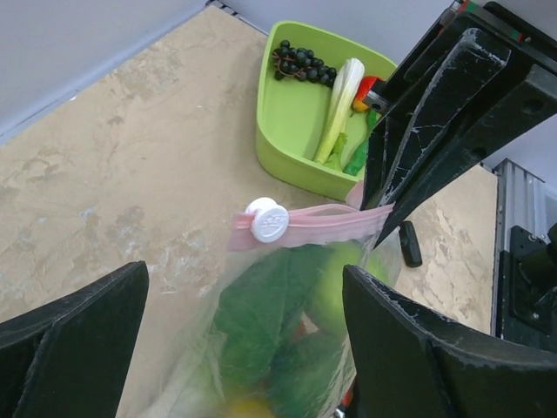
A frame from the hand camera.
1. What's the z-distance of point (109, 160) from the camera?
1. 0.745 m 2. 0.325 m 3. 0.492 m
3.
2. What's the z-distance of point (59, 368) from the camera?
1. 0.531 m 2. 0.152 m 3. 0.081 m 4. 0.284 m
3.
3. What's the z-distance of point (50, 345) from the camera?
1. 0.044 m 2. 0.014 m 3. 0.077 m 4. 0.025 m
3.
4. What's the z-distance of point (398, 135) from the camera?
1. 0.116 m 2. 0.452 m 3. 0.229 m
3.
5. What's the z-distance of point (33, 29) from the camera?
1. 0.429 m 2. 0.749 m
1.
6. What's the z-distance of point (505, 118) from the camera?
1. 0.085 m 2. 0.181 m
2.
